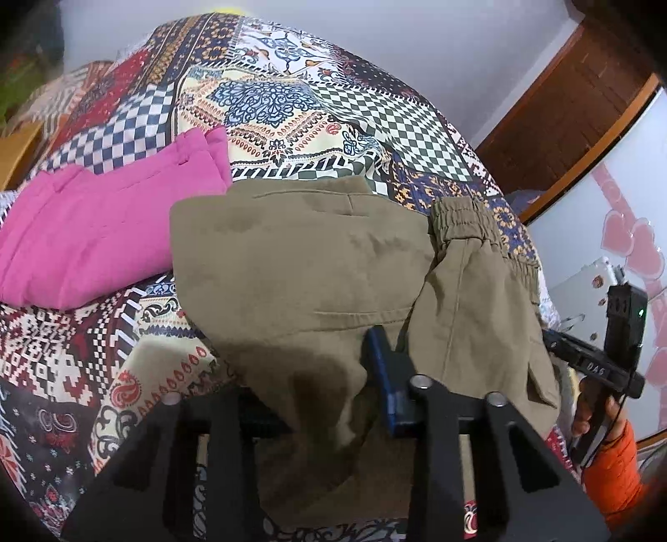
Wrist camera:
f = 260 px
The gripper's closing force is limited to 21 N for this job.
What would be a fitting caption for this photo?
A gripper reaches for a garment laid out on a patchwork-patterned cloth.

Estimate how far from the lens the patterned bedspread at pixel (292,104) is. Measure in mm.
around 217 millimeters

I'm trying to figure out if pixel (420,123) or the olive pants at pixel (300,267) is closer to the camera. Which?
the olive pants at pixel (300,267)

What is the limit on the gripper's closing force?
21 N

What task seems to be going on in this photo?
Folding clothes

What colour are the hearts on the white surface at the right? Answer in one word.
Pink

